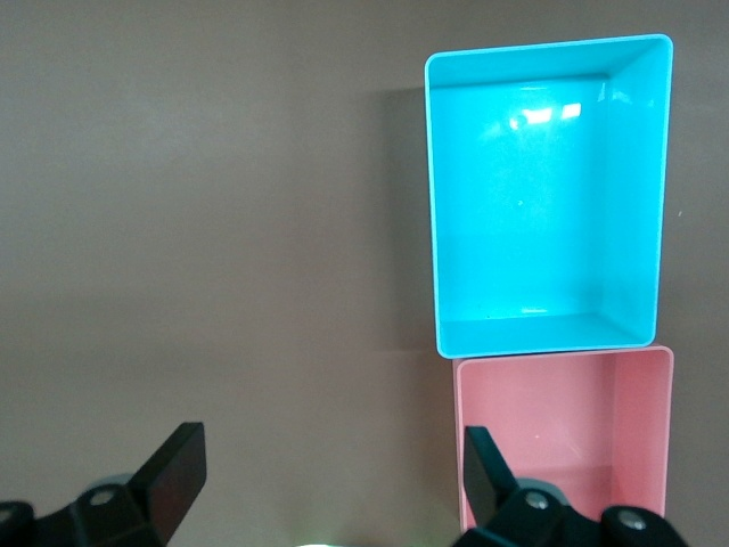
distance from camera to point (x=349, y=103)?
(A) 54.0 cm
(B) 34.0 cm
A
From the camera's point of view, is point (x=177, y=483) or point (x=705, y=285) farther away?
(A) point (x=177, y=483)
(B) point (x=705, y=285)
B
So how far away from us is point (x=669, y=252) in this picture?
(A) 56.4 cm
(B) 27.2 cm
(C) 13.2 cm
A
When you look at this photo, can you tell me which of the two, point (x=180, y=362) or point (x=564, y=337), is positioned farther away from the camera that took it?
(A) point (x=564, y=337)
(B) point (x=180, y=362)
B
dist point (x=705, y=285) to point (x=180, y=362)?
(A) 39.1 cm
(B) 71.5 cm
B
